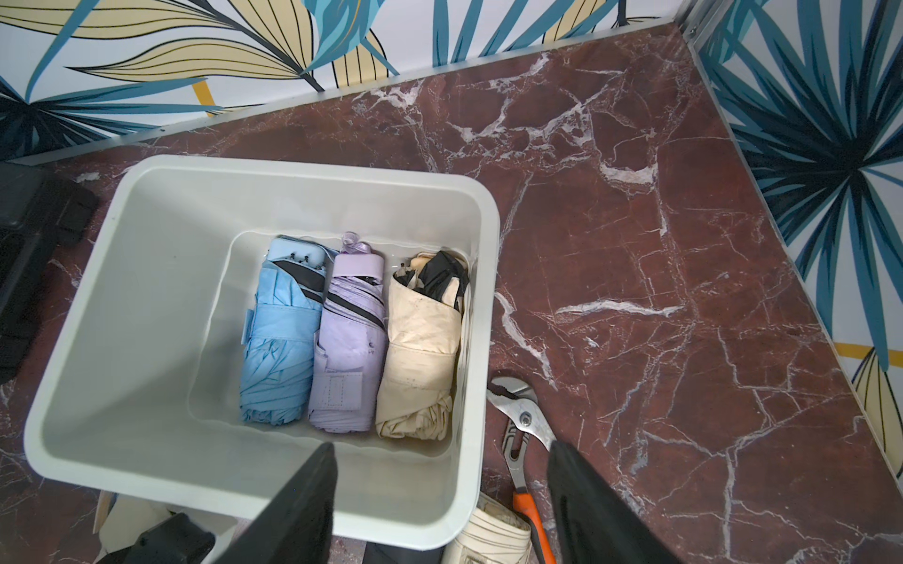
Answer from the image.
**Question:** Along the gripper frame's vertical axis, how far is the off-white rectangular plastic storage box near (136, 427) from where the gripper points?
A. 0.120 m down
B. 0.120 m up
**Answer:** A.

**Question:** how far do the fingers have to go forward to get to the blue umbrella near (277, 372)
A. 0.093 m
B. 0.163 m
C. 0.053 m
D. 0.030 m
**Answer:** B.

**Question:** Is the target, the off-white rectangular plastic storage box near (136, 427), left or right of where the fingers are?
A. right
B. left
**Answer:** B.

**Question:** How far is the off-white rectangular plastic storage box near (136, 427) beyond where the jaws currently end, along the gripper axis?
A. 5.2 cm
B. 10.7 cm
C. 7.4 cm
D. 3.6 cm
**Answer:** B.

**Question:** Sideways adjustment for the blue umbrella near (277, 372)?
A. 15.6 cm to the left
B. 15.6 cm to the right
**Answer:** A.

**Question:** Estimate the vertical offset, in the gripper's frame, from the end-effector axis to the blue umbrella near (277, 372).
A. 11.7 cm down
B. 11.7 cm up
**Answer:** A.

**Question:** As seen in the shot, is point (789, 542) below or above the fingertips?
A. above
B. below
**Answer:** B.

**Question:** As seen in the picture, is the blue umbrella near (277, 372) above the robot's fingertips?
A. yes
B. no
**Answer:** A.

